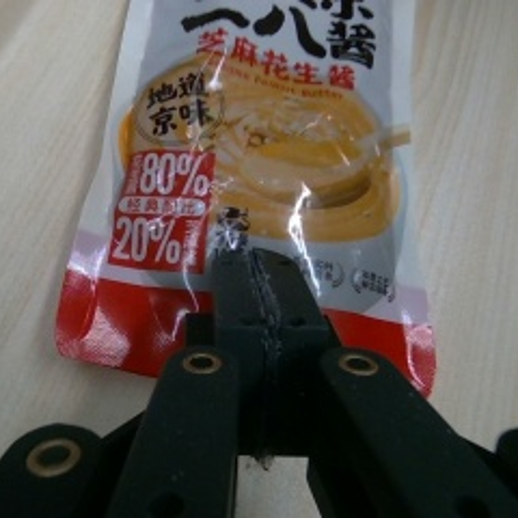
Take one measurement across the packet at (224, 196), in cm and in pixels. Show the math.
Real size ~ 9.1 cm
Opposite edges: (89, 196), (409, 196)
Size in pixels = 409 - 89 = 320 px
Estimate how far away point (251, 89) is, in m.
0.124
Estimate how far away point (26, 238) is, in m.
0.118
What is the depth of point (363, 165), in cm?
12.5
